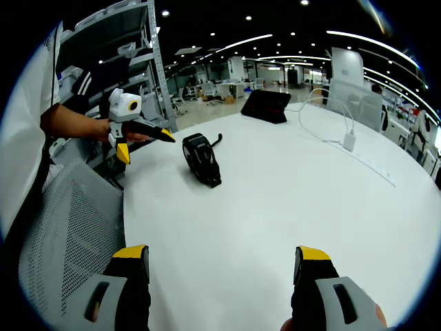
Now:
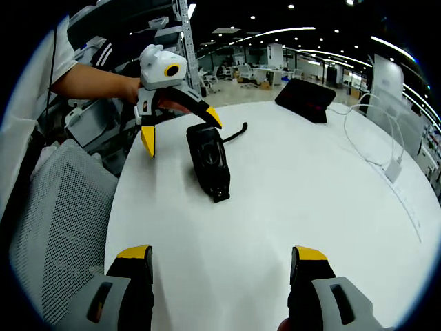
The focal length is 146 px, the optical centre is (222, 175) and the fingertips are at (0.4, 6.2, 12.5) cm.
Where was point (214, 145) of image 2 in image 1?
[206, 146]
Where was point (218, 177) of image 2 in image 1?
[211, 168]
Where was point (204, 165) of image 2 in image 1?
[201, 161]
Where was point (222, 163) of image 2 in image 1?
[212, 159]
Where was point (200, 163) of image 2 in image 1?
[197, 160]
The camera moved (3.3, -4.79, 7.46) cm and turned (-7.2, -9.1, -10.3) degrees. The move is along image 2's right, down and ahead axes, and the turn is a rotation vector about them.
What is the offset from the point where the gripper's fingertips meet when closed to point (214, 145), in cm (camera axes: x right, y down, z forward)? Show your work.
Match in image 1: (206, 146)
Lens distortion: small
Corrected for the turn = (206, 146) rotated by (7.2, 9.1, 10.3) degrees = (236, 126)
Shift in x = 236 - 214 = 22 px
Pixels from centre = 236 - 222 = 14 px
Depth = (focal length × move right - pixels from centre × move ahead) / shift = (146 × 3.3 - 14 × 7.46) / 22 = (481.8 - 104.44) / 22 = 377.36 / 22 = 17.2 cm
Right of the camera = (x - centre x) × depth / focal length = (214 - 222) × 17.2 / 146 = -0.9 cm
Down from the camera = (y - centre y) × depth / focal length = (145 - 175) × 17.2 / 146 = -3.5 cm
From the fingertips = (right, down, depth) - fingertips = (-0.9, -3.5, 17.2) - (0.4, 6.2, 12.5) = (-1.3, -9.7, 4.7) cm
Between the fingers? no
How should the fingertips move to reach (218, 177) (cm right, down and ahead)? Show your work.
Match in image 1: (211, 168)
Lens distortion: small
Corrected for the turn = (211, 168) rotated by (7.2, 9.1, 10.3) degrees = (237, 150)
Shift in y = 150 - 177 = -27 px
Pixels from centre = 150 - 175 = -25 px
Depth = (focal length × move down - pixels from centre × move ahead) / shift = (146 × (-4.79) - (-25) × 7.46) / (-27) = (-699.34 - (-186.5)) / (-27) = -512.84 / (-27) = 19.0 cm
Right of the camera = (x - centre x) × depth / focal length = (218 - 222) × 19.0 / 146 = -0.5 cm
Down from the camera = (y - centre y) × depth / focal length = (177 - 175) × 19.0 / 146 = 0.3 cm
From the fingertips = (right, down, depth) - fingertips = (-0.5, 0.3, 19.0) - (0.4, 6.2, 12.5) = (-0.9, -5.9, 6.5) cm
Between the fingers? no
